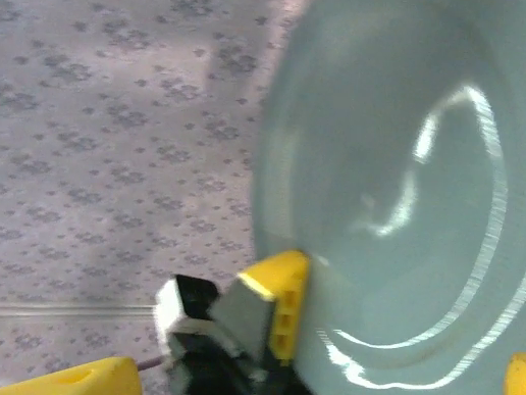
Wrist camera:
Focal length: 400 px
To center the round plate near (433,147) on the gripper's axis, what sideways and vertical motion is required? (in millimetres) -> 48 millimetres to the right / 30 millimetres up.
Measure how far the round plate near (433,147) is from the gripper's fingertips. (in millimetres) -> 111 millimetres.
